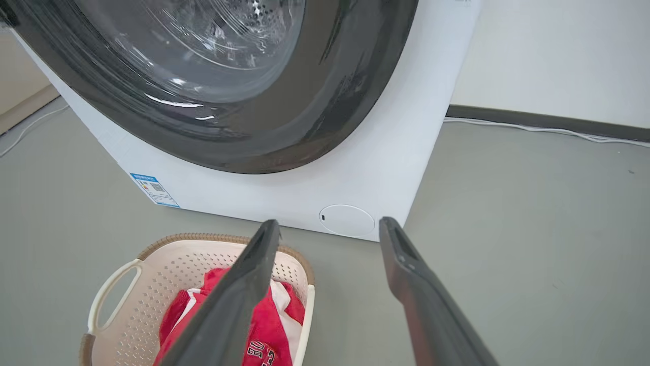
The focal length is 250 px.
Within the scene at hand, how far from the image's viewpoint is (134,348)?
36.9 cm

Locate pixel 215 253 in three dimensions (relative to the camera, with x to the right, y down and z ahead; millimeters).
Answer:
(-200, 129, 453)

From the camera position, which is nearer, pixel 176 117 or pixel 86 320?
pixel 176 117

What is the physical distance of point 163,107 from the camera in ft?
1.117

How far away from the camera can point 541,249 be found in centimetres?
50.3

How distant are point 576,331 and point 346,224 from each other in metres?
0.437

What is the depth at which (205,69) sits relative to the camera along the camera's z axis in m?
0.324

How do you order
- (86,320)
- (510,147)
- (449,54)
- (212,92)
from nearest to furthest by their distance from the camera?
(449,54), (212,92), (86,320), (510,147)

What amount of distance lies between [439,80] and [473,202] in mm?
438

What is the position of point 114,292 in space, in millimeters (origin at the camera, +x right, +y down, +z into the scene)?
(-443, 229, 507)

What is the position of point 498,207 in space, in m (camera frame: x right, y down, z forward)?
(0.401, 0.056, 0.571)

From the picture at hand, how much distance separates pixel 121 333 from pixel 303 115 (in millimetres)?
418

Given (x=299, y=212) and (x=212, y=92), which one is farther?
(x=299, y=212)

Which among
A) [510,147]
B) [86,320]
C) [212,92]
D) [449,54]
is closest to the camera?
[449,54]

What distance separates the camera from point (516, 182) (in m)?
0.612

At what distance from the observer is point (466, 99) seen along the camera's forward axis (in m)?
0.731

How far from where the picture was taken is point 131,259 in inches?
21.83

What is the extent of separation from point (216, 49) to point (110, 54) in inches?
5.55

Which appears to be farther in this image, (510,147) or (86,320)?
(510,147)

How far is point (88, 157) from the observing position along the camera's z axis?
79.7 centimetres

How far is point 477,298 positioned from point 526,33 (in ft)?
2.013

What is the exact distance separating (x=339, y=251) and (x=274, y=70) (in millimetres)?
380

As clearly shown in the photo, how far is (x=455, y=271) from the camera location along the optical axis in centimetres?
48.8
